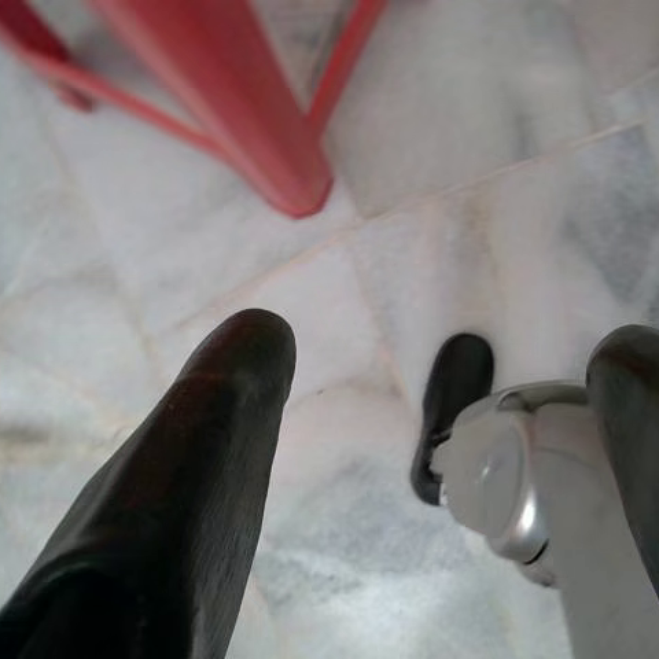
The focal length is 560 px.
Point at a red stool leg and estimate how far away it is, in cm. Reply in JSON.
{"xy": [205, 47], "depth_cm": 33.8}
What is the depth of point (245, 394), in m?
0.08
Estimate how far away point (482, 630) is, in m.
0.65
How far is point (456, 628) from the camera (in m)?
0.65
